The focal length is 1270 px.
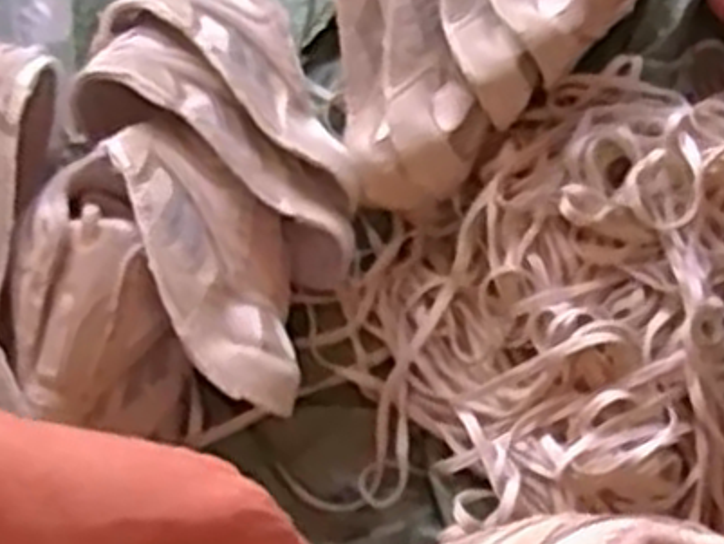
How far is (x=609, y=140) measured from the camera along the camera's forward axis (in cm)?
89.3

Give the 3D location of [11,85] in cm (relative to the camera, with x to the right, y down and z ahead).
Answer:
(-23.5, -12.6, 87.1)

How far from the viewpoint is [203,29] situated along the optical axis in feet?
2.928

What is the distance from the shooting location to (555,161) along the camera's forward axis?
2.930 feet

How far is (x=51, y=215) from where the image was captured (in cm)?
84.9

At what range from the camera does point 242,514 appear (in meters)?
0.361

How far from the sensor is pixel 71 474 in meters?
0.345

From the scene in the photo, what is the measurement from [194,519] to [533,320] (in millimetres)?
531

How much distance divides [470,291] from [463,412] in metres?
0.087

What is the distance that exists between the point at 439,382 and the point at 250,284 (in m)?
0.150

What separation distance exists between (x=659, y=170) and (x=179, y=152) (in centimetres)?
33.5

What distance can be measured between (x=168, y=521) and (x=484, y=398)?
0.536 meters

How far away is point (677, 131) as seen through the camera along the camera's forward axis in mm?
892

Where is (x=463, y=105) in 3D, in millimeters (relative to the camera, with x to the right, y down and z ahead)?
(73, -120, 904)

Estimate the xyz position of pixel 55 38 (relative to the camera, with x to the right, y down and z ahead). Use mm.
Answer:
(-233, -179, 984)

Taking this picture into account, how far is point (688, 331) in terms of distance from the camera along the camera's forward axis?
841 mm

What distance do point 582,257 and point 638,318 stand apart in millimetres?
59

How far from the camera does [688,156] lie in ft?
2.911
